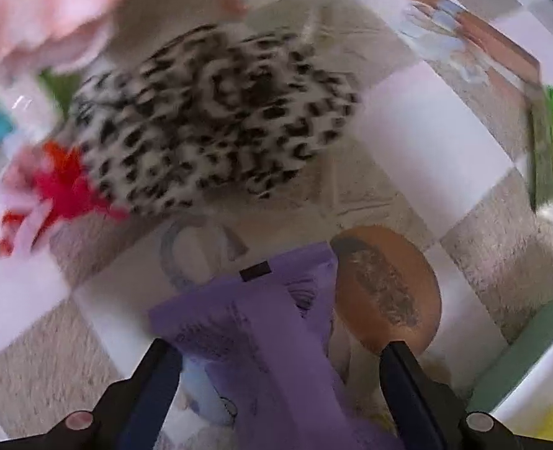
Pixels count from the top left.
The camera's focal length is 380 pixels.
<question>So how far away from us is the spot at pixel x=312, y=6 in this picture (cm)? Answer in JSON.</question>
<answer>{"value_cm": 16.7}</answer>
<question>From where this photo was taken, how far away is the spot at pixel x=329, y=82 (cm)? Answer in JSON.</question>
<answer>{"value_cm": 10.7}</answer>
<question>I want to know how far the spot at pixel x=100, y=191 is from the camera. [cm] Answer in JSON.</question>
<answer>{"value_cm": 10.0}</answer>
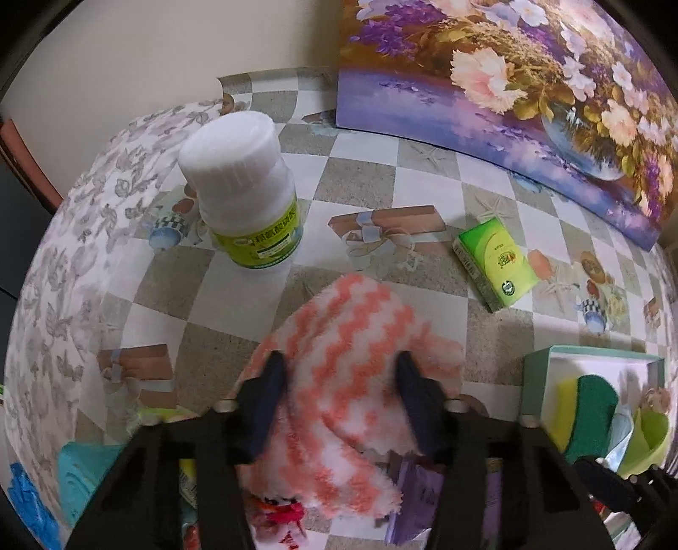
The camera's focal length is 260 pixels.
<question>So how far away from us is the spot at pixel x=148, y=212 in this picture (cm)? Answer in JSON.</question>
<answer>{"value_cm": 21.4}</answer>
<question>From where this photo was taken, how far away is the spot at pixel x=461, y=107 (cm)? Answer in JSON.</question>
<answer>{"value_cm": 19.9}</answer>
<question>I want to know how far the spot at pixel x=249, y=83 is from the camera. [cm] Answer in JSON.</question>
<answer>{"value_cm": 25.2}</answer>
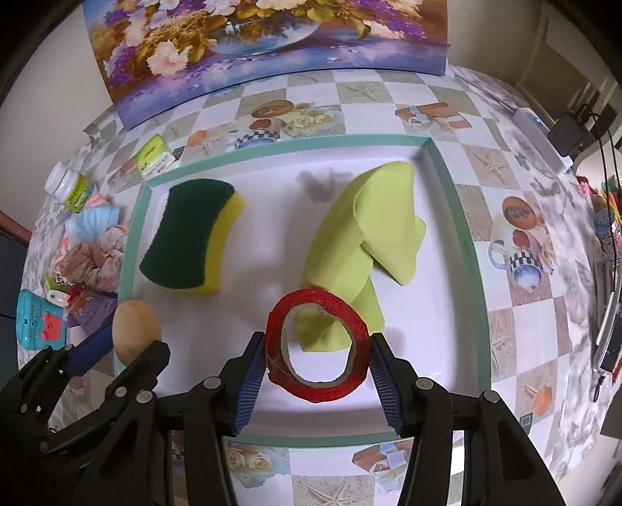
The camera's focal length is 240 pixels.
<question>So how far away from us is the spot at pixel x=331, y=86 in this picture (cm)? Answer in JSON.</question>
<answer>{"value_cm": 24.6}</answer>
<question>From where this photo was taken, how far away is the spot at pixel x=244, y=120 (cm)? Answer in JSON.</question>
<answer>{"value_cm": 24.3}</answer>
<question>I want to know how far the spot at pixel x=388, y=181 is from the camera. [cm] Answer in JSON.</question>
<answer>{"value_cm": 11.0}</answer>
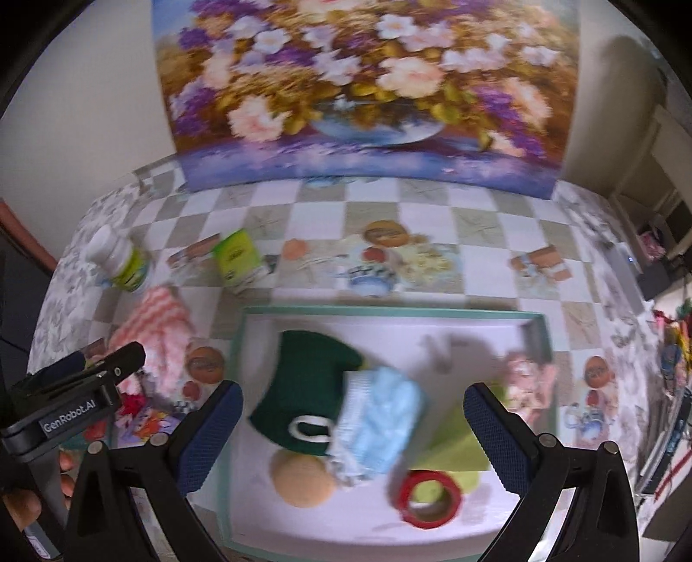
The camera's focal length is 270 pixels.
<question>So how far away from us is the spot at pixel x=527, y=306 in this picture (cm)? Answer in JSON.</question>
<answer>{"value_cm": 24.7}</answer>
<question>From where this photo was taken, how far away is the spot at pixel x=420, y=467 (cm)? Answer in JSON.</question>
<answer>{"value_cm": 17.2}</answer>
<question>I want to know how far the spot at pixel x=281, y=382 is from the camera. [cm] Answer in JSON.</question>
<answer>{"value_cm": 20.2}</answer>
